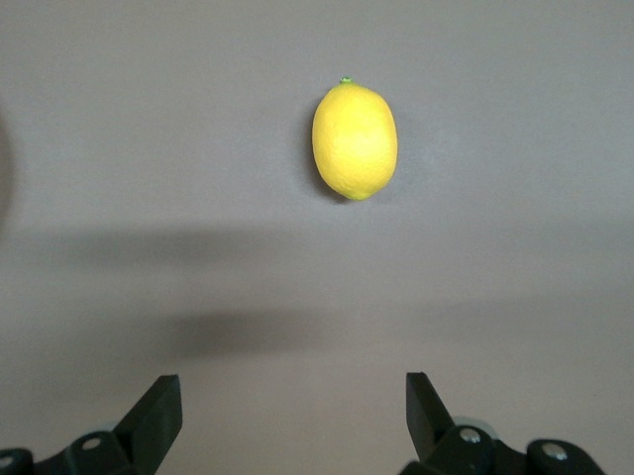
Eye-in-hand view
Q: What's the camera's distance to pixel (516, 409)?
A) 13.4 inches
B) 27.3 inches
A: A)
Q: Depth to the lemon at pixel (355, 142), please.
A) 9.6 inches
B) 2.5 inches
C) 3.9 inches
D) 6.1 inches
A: A)
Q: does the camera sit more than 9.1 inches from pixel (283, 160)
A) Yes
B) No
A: A)
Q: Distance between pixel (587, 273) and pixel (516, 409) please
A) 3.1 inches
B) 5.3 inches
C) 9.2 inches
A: B)
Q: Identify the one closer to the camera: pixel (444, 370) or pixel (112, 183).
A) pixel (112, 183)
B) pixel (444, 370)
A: A)
